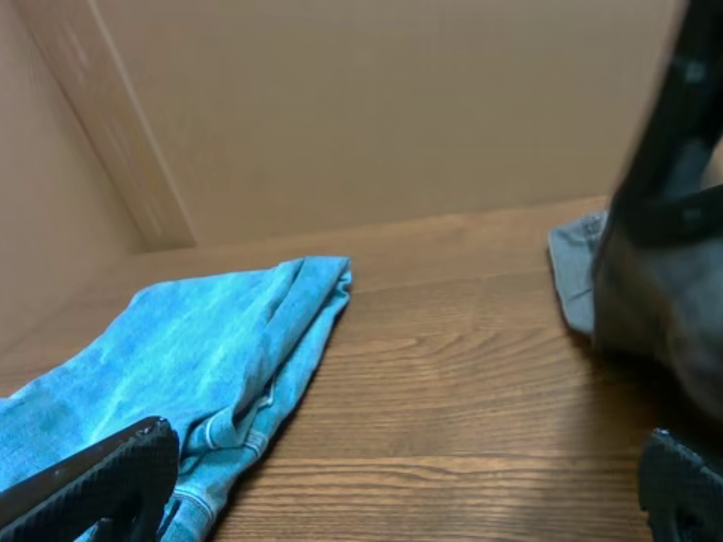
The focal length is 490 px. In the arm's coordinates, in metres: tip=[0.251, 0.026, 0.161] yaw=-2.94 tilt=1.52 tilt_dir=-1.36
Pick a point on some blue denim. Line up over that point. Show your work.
Blue denim: pixel (202, 360)
Going straight down, the gripper lands: below the picture
Offset right in the picture ≈ -0.189 m
Offset up in the picture ≈ 0.229 m
Picture right, in the arm's axes = (cos(yaw), sin(yaw)) = (cos(-2.94), sin(-2.94)) = (-0.980, -0.200)
Picture up, in the arm's axes = (-sin(yaw), cos(yaw)) = (0.200, -0.980)
Move = offset right * picture right + offset up * picture up = -0.189 * (-0.980, -0.200) + 0.229 * (0.200, -0.980) = (0.231, -0.187) m
New position = tip + move = (0.251, 0.026) + (0.231, -0.187) = (0.482, -0.161) m
Length of the move = sqrt(0.231^2 + (-0.187)^2) = 0.297 m
Lined up before moving (within 0.02 m)? 0.297 >= 0.02, so no
